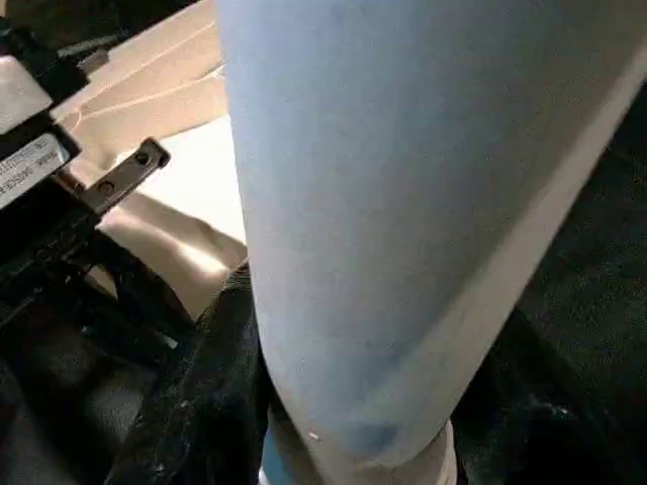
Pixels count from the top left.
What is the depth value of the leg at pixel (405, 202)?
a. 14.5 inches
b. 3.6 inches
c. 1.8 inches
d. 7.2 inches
c

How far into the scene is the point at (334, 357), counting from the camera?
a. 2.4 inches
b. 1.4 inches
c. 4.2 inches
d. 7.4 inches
a

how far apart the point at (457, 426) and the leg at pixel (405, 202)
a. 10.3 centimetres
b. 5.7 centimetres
b

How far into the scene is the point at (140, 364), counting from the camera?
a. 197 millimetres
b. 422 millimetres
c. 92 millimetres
a

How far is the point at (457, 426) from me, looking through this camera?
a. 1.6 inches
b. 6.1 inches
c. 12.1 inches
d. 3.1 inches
d

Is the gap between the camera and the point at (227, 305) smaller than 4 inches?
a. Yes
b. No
a

